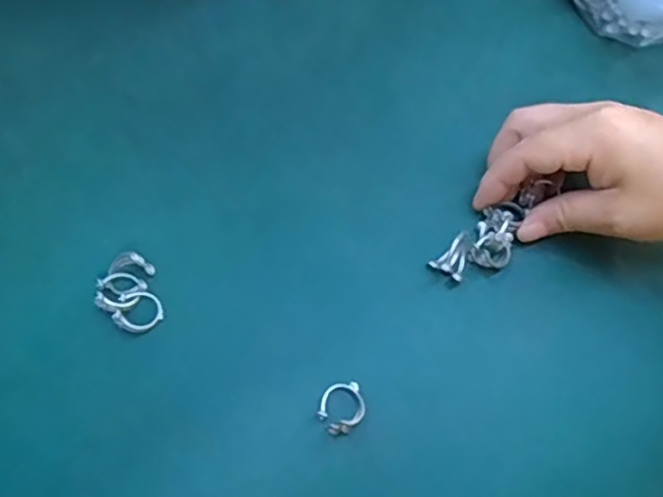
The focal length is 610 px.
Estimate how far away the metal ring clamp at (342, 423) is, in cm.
30.0
